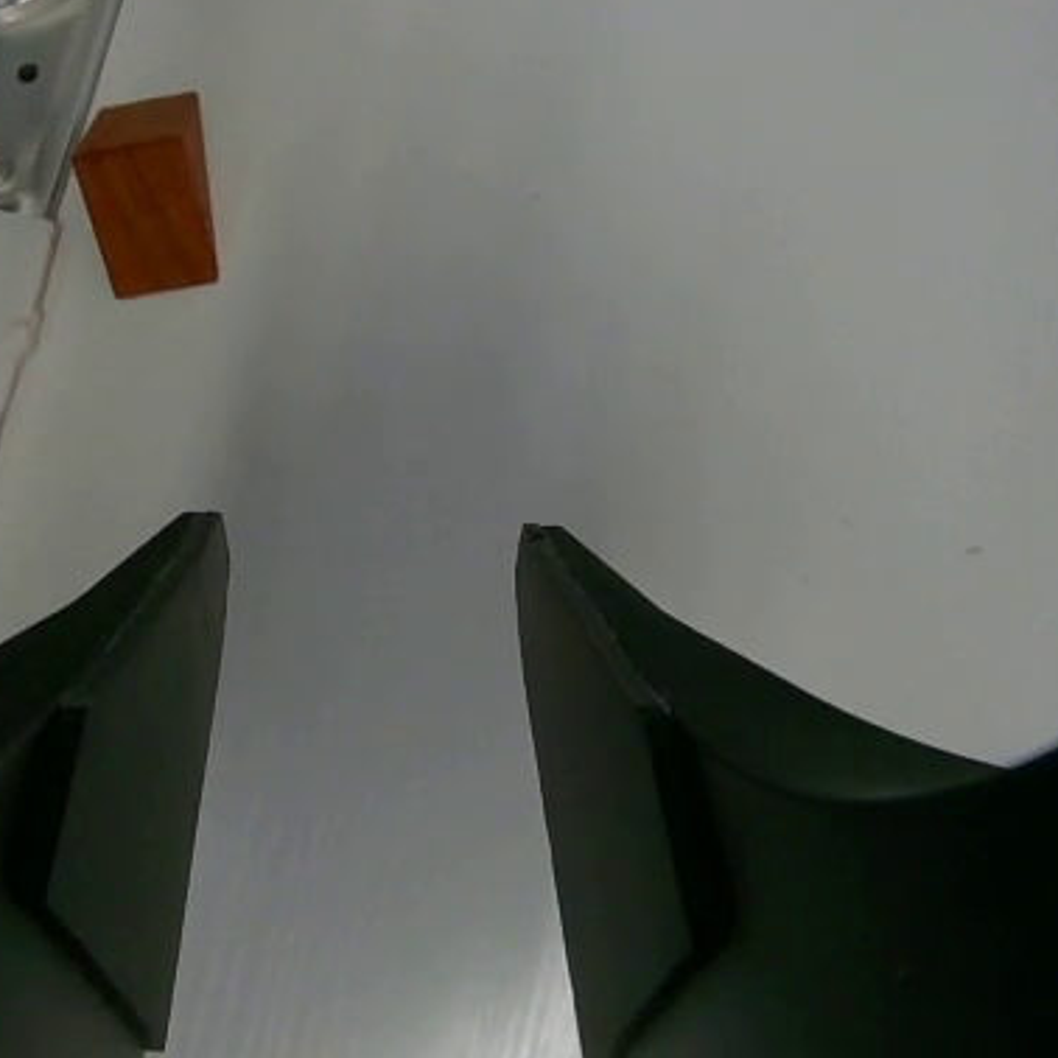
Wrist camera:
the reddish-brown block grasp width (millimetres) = 31
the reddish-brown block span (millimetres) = 51
